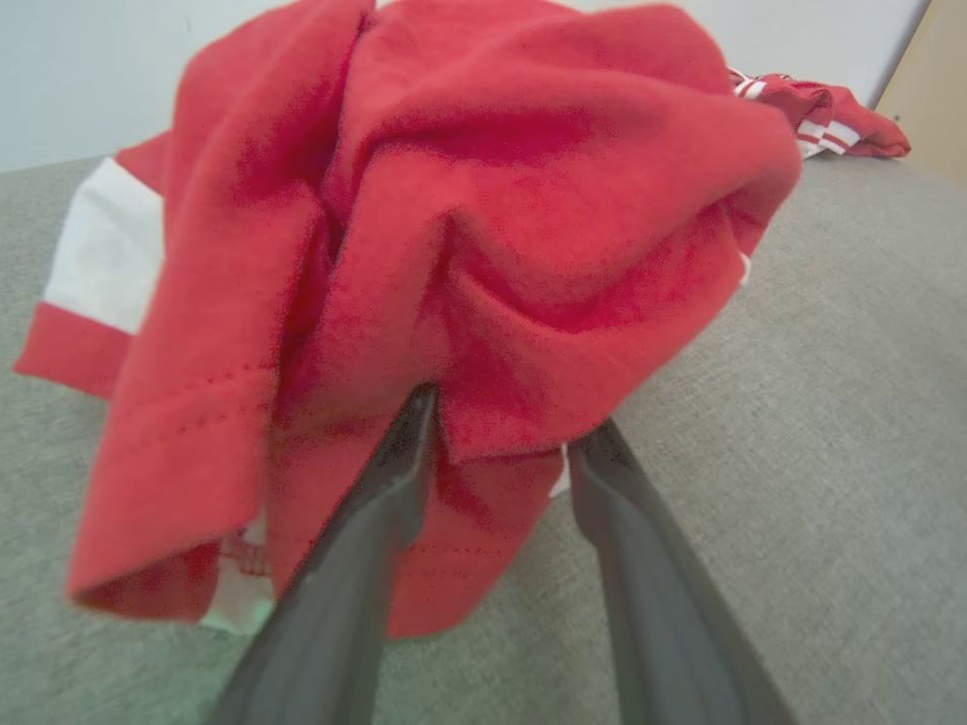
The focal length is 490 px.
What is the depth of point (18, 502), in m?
0.105
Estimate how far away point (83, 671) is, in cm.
8.8
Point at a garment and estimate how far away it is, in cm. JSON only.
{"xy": [836, 124], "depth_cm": 30.8}
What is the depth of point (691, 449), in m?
0.147
